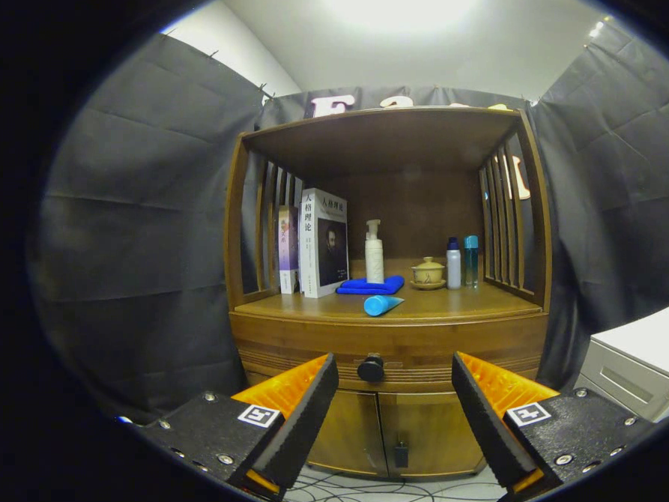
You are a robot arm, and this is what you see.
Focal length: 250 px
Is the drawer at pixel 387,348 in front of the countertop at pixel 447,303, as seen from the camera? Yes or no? Yes.
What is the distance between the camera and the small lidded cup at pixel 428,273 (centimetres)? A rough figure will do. About 53cm.
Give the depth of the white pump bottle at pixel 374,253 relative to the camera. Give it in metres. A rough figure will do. About 0.59m.
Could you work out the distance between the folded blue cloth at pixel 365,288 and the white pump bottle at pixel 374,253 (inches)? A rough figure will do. About 4in.
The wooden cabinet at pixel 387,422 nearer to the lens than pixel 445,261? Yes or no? Yes.
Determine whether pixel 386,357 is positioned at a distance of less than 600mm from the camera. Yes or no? Yes.
